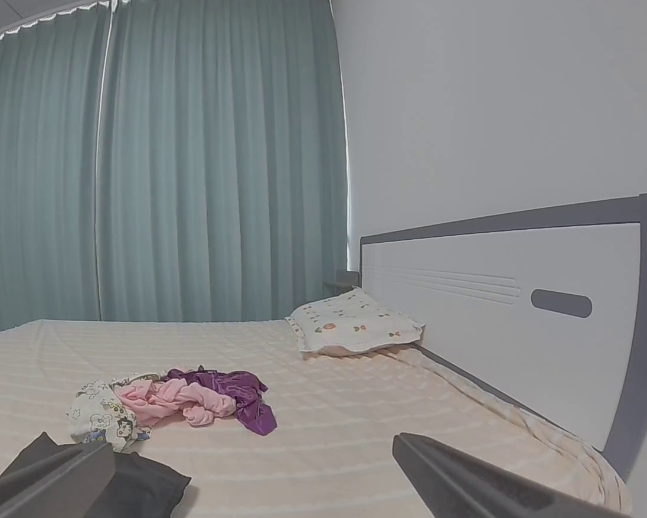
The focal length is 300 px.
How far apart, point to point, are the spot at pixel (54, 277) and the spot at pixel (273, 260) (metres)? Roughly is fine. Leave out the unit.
1.57

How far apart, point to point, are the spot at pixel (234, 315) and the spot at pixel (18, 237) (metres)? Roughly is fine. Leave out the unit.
1.74

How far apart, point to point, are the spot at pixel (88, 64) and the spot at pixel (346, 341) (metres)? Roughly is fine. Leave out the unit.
2.52

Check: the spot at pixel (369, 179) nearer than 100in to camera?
yes

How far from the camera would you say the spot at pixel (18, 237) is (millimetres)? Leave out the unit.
1516

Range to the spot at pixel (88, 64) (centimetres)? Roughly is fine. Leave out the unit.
161

